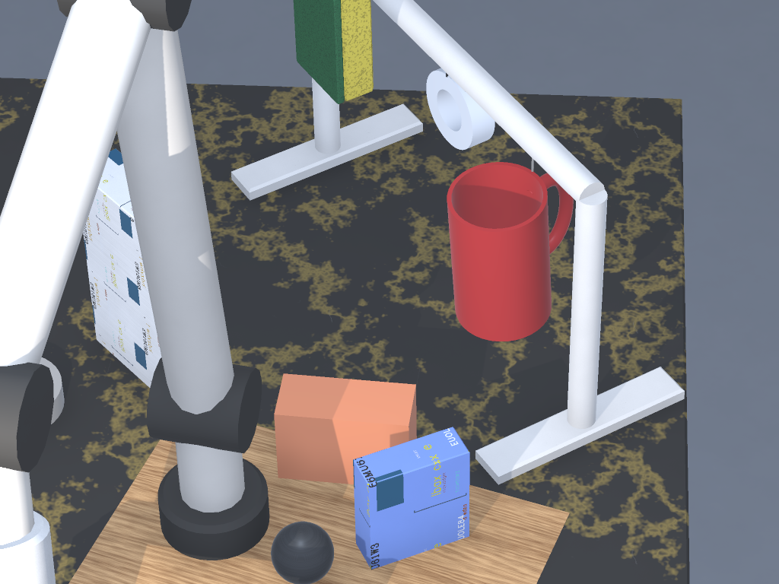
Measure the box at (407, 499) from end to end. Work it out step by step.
Actual span ≈ 8.1 cm
Edge pixels: (355, 517), (468, 479)
Span in pixels = √((468 − 355)² + (517 − 479)²) = 119 px
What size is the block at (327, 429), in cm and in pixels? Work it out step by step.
Actual span ≈ 9.9 cm
Edge pixels: (274, 425), (416, 437)
Span in pixels = √((416 − 274)² + (437 − 425)²) = 143 px
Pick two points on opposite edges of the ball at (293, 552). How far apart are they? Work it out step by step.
Actual span ≈ 4.2 cm
Edge pixels: (271, 552), (333, 552)
Span in pixels = 333 − 271 = 62 px
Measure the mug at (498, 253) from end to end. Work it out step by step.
Actual span ≈ 12.6 cm
Edge pixels: (480, 337), (518, 164)
Span in pixels = √((518 − 480)² + (337 − 164)²) = 177 px
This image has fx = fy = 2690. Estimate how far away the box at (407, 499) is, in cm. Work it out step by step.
Depth = focal length × actual span ÷ span in pixels = 2690 × 8.1 ÷ 119 = 183.1 cm
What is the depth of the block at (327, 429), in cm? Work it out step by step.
Depth = focal length × actual span ÷ span in pixels = 2690 × 9.9 ÷ 143 = 186.2 cm
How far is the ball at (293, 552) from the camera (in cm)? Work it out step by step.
Depth = focal length × actual span ÷ span in pixels = 2690 × 4.2 ÷ 62 = 182.2 cm
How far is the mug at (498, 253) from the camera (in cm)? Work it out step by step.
Depth = focal length × actual span ÷ span in pixels = 2690 × 12.6 ÷ 177 = 191.5 cm
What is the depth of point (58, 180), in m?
1.43
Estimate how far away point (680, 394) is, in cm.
194.4
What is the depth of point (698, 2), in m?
3.74
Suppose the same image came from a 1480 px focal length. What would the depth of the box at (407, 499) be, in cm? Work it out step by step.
Depth = focal length × actual span ÷ span in pixels = 1480 × 8.1 ÷ 119 = 100.7 cm
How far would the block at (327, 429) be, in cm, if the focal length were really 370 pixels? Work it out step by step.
Depth = focal length × actual span ÷ span in pixels = 370 × 9.9 ÷ 143 = 25.6 cm
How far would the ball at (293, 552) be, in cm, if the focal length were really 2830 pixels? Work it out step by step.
Depth = focal length × actual span ÷ span in pixels = 2830 × 4.2 ÷ 62 = 191.7 cm
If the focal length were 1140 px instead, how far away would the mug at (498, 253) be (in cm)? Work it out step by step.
Depth = focal length × actual span ÷ span in pixels = 1140 × 12.6 ÷ 177 = 81.2 cm
